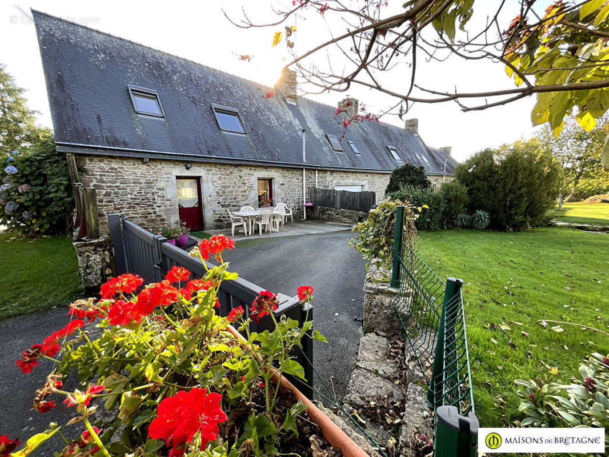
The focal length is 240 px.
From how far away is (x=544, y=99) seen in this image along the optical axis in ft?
4.21

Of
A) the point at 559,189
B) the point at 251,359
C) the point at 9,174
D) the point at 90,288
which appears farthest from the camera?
the point at 559,189

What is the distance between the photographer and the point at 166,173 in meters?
8.01

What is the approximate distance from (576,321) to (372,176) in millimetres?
13678

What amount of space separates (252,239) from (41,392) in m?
7.26

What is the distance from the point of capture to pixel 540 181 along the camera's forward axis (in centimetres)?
907

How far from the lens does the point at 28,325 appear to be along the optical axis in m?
3.19

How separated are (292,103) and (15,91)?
65.5ft

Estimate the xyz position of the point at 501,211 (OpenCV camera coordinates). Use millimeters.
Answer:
(7874, -674, 9469)

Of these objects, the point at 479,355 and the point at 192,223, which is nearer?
the point at 479,355

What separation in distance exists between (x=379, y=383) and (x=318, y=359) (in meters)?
0.70

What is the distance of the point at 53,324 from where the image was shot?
321cm

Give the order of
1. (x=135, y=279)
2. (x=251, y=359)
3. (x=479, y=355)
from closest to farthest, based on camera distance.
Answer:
1. (x=251, y=359)
2. (x=135, y=279)
3. (x=479, y=355)

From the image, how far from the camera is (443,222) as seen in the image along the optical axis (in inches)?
388

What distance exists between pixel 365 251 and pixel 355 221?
7.17 metres

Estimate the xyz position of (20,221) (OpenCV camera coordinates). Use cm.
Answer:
(-939, -22, 782)

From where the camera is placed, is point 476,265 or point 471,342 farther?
point 476,265

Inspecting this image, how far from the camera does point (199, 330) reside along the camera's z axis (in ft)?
3.55

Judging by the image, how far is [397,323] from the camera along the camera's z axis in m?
2.76

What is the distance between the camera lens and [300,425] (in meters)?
1.03

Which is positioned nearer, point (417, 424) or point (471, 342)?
point (417, 424)

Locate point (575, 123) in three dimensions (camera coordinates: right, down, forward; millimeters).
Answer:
(19306, -7523, 16891)

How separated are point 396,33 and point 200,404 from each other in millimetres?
2026
